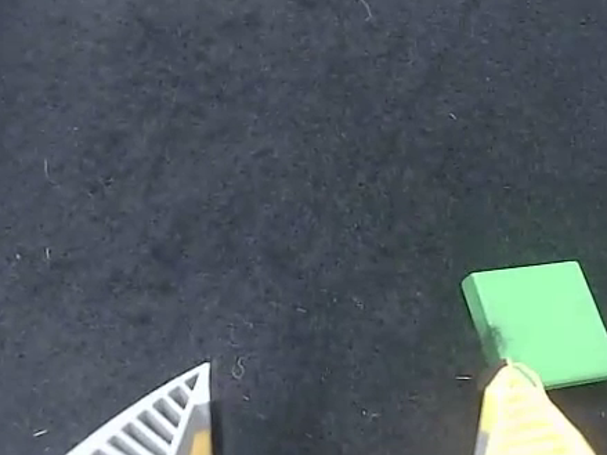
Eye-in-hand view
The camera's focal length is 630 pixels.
The distance between the camera and the green square at (539, 324) comes out to 0.17 metres.
The green square at (539, 324) has a width of 0.04 metres.
